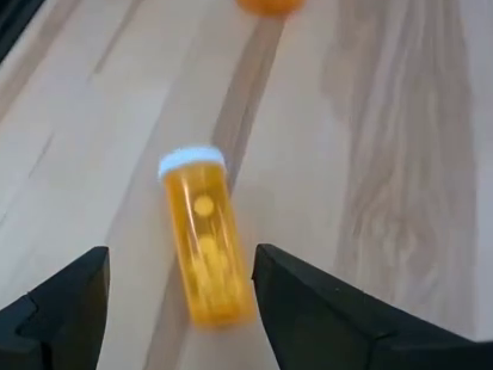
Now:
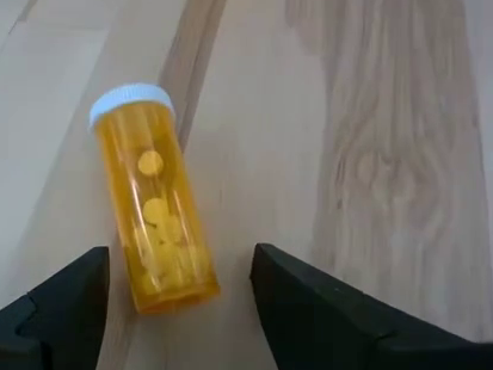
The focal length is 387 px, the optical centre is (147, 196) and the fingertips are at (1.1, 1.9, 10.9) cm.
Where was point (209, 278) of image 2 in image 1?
[247, 300]
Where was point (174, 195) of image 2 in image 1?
[223, 234]
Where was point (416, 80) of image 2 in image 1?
[426, 152]
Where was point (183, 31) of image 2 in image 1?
[232, 94]
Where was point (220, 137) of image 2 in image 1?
[261, 189]
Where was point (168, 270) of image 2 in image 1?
[216, 292]
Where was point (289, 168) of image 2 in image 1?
[316, 220]
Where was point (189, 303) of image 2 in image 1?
[230, 319]
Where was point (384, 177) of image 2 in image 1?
[393, 233]
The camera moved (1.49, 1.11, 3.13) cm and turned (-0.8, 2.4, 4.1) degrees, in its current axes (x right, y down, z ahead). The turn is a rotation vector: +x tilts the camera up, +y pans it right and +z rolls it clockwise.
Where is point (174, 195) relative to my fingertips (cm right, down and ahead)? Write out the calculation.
In image 1: (223, 234)
Lens distortion: small
Corrected for the turn = (223, 234) rotated by (0.8, -2.4, -4.1) degrees = (209, 223)
Shift in x = 209 - 174 = 35 px
Pixels from centre = 209 - 147 = 62 px
Depth = (focal length * move right - pixels from centre * move ahead) / shift = (387 * 1.49 - 62 * 3.13) / 35 = (576.63 - 194.06) / 35 = 382.57 / 35 = 10.9 cm
Right of the camera = (x - centre x) * depth / focal length = (174 - 147) * 10.9 / 387 = 0.8 cm
Down from the camera = (y - centre y) * depth / focal length = (195 - 196) * 10.9 / 387 = 0.0 cm
From the fingertips = (right, down, depth) - fingertips = (0.8, 0.0, 10.9) - (1.1, 1.9, 10.9) = (-0.3, -1.9, 0.0) cm
Between the fingers? maybe
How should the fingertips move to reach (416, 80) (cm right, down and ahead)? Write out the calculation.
In image 1: (426, 152)
Lens distortion: small
Corrected for the turn = (426, 152) rotated by (0.8, -2.4, -4.1) degrees = (399, 129)
Shift in y = 129 - 80 = 49 px
Pixels from centre = 129 - 196 = -67 px
Depth = (focal length * move down - pixels from centre * move ahead) / shift = (387 * 1.11 - (-67) * 3.13) / 49 = (429.57 - (-209.71)) / 49 = 639.28 / 49 = 13.0 cm
Right of the camera = (x - centre x) * depth / focal length = (416 - 147) * 13.0 / 387 = 9.0 cm
Down from the camera = (y - centre y) * depth / focal length = (80 - 196) * 13.0 / 387 = -3.9 cm
From the fingertips = (right, down, depth) - fingertips = (9.0, -3.9, 13.0) - (1.1, 1.9, 10.9) = (7.9, -5.8, 2.1) cm
Between the fingers? no
